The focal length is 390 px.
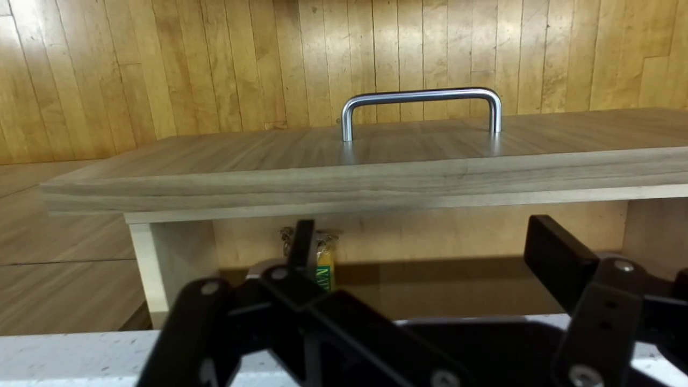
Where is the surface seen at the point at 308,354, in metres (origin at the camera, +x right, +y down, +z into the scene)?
(-0.010, 0.040, 0.099)

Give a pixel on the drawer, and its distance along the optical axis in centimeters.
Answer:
[457,284], 32.6 centimeters

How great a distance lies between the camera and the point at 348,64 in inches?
39.73

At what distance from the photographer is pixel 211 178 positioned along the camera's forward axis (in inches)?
8.05

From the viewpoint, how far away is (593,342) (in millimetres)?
80

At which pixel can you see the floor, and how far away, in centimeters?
[37,38], 100.4 centimeters

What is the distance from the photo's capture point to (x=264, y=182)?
0.203 m

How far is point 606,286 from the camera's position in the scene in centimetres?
10.2

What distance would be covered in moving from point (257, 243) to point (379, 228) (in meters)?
0.104

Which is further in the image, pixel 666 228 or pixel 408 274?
pixel 408 274

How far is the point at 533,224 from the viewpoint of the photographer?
0.155 meters

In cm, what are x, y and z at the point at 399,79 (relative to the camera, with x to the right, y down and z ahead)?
(13.6, -29.2, 101.2)

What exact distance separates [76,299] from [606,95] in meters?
1.134

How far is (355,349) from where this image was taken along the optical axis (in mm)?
81

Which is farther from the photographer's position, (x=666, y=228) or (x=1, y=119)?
(x=1, y=119)

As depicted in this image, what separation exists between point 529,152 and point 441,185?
4.8cm

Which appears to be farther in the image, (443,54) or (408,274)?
(443,54)

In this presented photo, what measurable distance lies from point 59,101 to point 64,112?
0.030m

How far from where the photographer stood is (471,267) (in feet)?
1.056
